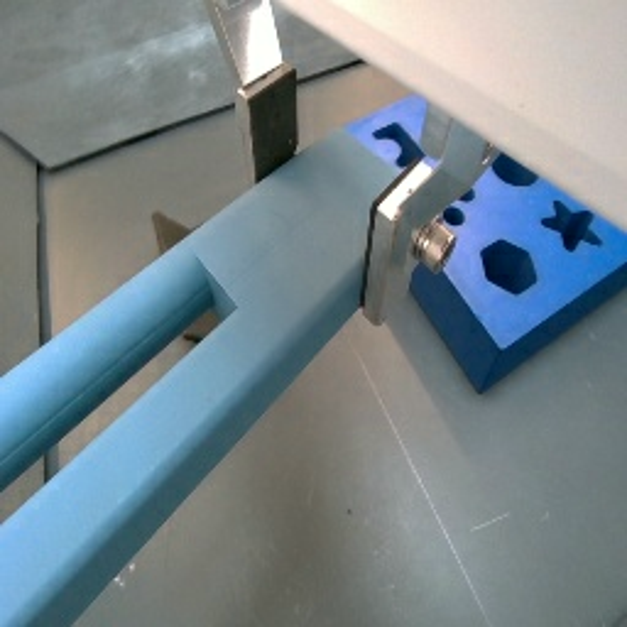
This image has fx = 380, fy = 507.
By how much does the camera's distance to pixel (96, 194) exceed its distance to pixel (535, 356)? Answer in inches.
4.7 in.
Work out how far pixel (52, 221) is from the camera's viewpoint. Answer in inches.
16.5 in.
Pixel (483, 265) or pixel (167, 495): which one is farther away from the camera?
Pixel (483, 265).
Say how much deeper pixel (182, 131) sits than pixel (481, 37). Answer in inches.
16.7 in.
